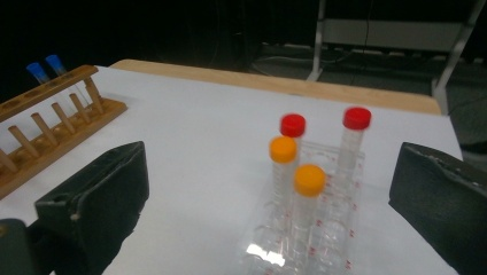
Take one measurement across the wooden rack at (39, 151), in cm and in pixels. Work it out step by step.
Actual size ≈ 10.6 cm
Edges: (21, 94), (63, 152)
Size in pixels = √((63 - 21)² + (152 - 94)²) = 72 px
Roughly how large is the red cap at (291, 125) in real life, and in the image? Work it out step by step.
Actual size ≈ 1.9 cm
Edges: (280, 125), (304, 125)
Size in pixels = 304 - 280 = 24 px
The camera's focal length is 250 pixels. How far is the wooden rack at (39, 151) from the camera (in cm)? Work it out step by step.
Depth = focal length · actual size / size in pixels = 250 · 10.6 / 72 = 36.8 cm
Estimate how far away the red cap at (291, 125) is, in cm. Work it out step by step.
Depth = focal length · actual size / size in pixels = 250 · 1.9 / 24 = 19.8 cm
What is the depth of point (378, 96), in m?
0.474
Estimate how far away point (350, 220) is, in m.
0.192
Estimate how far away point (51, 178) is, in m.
0.355
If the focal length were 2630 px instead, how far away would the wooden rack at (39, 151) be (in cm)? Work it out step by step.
Depth = focal length · actual size / size in pixels = 2630 · 10.6 / 72 = 387.2 cm
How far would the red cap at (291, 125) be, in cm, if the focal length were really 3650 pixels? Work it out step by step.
Depth = focal length · actual size / size in pixels = 3650 · 1.9 / 24 = 289.0 cm
